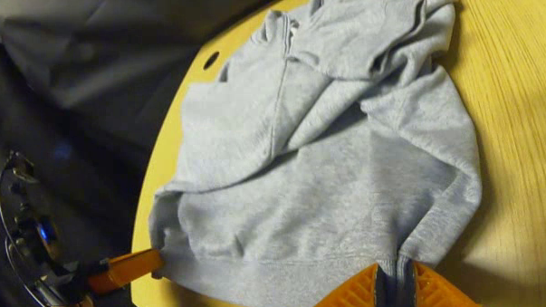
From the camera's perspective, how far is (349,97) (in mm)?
230

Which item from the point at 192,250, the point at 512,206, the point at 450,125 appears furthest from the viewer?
the point at 192,250

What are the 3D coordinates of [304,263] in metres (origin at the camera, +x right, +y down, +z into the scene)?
(0.020, 0.102, 0.225)

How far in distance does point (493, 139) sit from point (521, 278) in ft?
0.391

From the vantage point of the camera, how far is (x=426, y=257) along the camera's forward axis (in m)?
0.141

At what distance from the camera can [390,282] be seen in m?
0.123

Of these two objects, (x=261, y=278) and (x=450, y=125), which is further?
(x=261, y=278)

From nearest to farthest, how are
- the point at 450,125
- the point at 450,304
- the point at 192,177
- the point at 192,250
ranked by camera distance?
1. the point at 450,304
2. the point at 450,125
3. the point at 192,250
4. the point at 192,177

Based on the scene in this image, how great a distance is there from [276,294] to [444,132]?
20.6 cm

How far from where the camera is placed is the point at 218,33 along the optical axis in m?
0.728

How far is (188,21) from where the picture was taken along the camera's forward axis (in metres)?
0.675

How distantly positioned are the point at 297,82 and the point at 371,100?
7.7 cm

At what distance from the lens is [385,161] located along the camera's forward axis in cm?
20.3

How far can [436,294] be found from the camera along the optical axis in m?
0.092

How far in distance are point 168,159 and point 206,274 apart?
1.119 ft

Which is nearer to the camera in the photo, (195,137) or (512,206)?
(512,206)

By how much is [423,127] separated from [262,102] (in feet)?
0.606

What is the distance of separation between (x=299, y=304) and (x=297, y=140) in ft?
0.549

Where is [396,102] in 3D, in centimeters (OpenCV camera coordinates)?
(9.3, -4.5, 20.6)

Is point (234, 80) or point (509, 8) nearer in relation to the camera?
point (509, 8)

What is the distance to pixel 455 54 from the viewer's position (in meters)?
0.221

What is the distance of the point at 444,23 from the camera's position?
0.700 ft

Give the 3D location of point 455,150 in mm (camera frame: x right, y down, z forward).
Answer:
(119, -1, 163)
